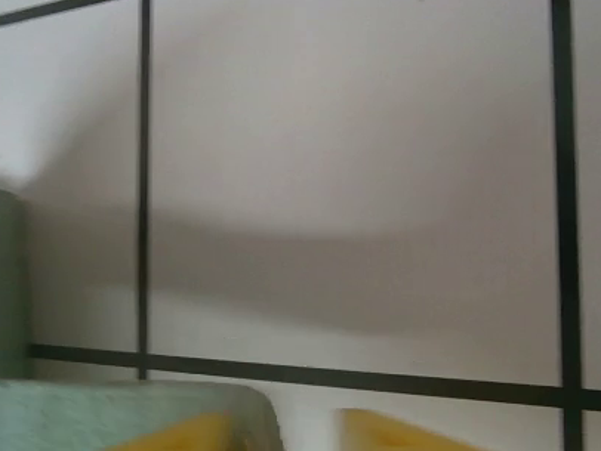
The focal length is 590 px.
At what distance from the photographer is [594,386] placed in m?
0.112

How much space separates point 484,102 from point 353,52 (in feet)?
0.103

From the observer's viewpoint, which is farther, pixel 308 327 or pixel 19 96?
pixel 19 96

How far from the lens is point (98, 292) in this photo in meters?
0.156

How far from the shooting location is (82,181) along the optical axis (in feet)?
0.525

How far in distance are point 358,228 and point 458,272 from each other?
23 mm

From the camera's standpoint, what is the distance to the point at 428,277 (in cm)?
12.4

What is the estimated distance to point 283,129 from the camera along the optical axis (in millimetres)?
138

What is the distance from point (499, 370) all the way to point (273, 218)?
0.059 m

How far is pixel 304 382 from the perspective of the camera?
0.133 m

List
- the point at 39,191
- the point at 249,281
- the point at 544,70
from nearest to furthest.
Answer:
the point at 544,70 → the point at 249,281 → the point at 39,191

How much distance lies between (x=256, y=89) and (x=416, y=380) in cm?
7.6

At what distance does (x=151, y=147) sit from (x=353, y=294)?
66mm

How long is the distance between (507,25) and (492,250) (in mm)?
46

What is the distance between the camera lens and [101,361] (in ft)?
0.508

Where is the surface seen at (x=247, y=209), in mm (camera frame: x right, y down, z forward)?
(-13, -4, 141)

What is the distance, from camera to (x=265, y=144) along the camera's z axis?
140 millimetres

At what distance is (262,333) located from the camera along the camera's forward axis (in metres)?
0.138

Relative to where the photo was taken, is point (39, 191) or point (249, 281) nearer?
point (249, 281)

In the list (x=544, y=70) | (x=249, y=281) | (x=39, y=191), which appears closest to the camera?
(x=544, y=70)

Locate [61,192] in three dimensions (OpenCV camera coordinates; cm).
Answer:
(-6.8, -0.9, 16.3)

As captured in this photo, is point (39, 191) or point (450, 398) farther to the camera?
point (39, 191)

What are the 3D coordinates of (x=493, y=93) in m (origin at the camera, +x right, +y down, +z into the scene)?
(0.039, -0.027, 0.121)
